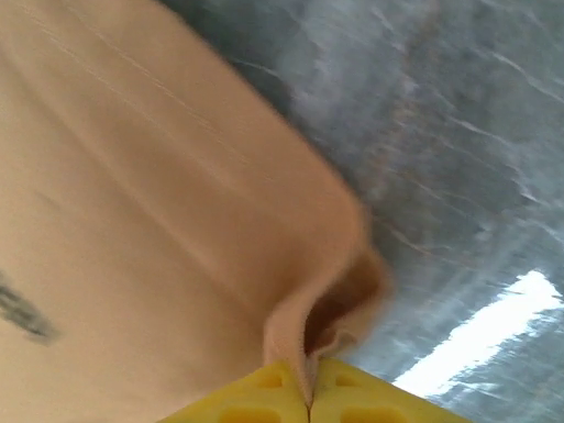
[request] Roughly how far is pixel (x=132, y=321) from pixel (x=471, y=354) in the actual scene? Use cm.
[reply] 9.6 centimeters
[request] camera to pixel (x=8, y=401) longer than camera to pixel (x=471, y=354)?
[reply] Yes
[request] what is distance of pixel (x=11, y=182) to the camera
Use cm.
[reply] 12.6 centimeters
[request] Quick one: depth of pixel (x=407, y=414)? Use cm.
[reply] 6.6 centimeters
